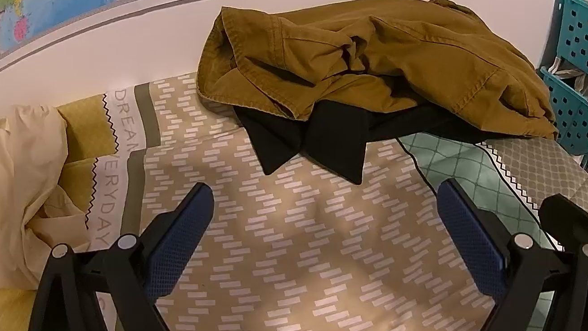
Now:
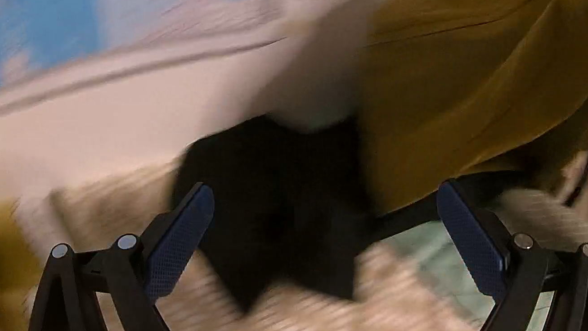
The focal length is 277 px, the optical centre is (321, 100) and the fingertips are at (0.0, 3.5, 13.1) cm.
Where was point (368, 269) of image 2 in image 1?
[375, 156]
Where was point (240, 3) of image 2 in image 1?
out of view
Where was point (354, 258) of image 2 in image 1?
[366, 143]
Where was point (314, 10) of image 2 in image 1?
out of view
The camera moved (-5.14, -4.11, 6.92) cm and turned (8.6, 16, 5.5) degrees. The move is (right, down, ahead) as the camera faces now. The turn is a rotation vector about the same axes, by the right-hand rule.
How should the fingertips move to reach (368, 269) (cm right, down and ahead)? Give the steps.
Same point in image 1: (375, 156)
Lens distortion: too large to triangulate
Depth ≈ 19.3 cm
Right of the camera ≈ 3.8 cm
Down from the camera ≈ 13.8 cm
Offset = (right, down, depth) − fingertips = (3.8, 13.8, 19.3) − (0.0, 3.5, 13.1) = (3.8, 10.3, 6.2) cm
Between the fingers? no
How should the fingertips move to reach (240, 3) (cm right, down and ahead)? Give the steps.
Same point in image 1: out of view, so can't triangulate
Depth ≈ 21.1 cm
Right of the camera ≈ -6.7 cm
Down from the camera ≈ -7.9 cm
Offset = (right, down, depth) − fingertips = (-6.7, -7.9, 21.1) − (0.0, 3.5, 13.1) = (-6.7, -11.4, 8.0) cm
Between the fingers? no
